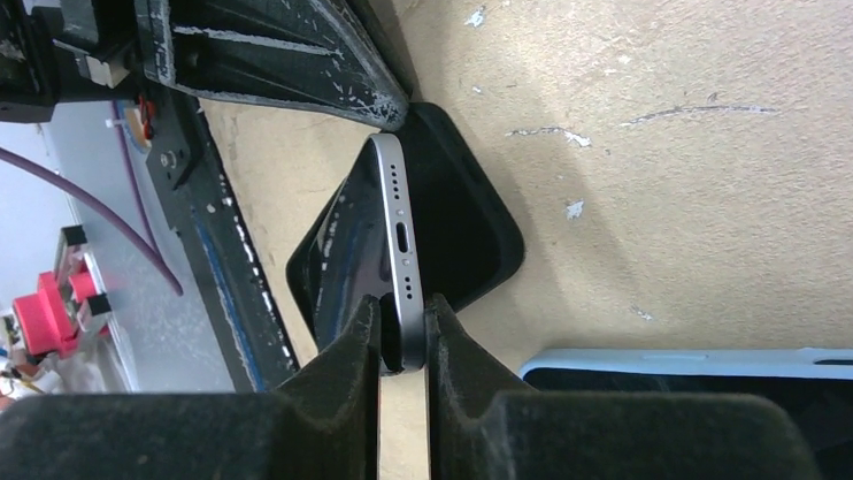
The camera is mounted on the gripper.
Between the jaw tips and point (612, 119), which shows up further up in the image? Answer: point (612, 119)
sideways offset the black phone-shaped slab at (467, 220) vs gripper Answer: 2.1 cm right
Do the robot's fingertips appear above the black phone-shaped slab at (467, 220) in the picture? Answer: no
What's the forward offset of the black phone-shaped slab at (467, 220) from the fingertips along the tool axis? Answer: 3.7 cm
